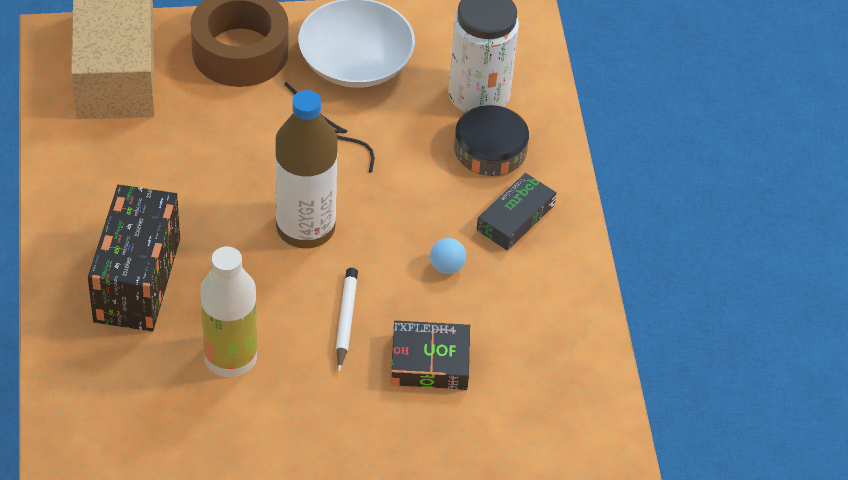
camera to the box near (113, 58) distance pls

7.9 feet

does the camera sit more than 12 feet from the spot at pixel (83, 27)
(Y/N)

N

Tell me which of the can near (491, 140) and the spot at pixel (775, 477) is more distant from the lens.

the spot at pixel (775, 477)

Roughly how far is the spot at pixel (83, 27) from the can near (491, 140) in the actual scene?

1.6 feet

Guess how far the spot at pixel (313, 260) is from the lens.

7.7 feet

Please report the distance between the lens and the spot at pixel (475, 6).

7.9 feet

